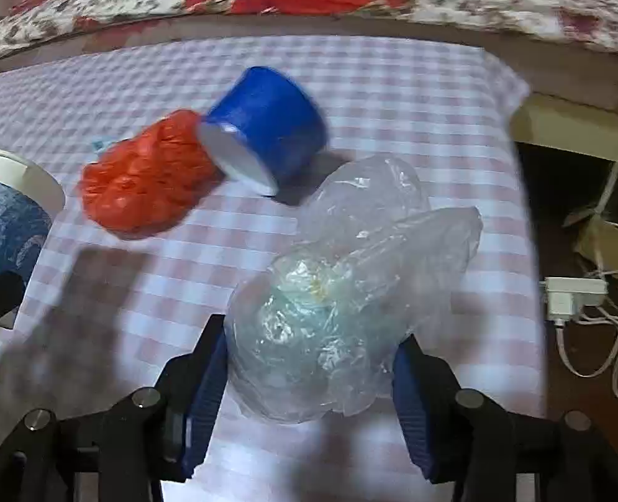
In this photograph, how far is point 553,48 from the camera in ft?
1.212

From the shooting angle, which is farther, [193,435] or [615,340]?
[615,340]

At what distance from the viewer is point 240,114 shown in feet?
0.712

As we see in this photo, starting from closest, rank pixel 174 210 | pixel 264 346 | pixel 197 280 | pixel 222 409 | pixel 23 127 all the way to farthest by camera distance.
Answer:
pixel 264 346, pixel 222 409, pixel 197 280, pixel 174 210, pixel 23 127

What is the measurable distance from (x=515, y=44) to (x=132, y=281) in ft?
1.637

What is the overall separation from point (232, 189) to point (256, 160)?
6.1cm

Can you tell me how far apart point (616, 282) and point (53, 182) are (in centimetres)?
92.0

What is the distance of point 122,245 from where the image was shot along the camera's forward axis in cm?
25.7

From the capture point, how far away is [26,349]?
21.0cm

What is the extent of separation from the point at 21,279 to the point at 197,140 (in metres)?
0.155

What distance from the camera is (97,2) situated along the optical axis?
0.473 meters

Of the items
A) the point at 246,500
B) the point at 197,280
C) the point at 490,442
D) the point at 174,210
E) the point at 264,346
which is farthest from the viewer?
the point at 174,210

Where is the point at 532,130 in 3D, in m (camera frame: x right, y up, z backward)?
(0.353, 0.183, -0.503)

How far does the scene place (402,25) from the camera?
0.410m

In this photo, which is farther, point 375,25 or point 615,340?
point 615,340

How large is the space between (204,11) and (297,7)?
13.9cm

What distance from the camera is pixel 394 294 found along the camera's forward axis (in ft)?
0.325

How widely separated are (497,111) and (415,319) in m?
0.288

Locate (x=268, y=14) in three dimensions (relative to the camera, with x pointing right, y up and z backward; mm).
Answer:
(-55, 313, -435)

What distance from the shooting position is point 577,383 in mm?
544

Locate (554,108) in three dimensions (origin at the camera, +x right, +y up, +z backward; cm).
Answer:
(36.9, 20.6, -45.5)

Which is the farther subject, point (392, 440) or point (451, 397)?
point (392, 440)

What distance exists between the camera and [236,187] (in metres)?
0.277
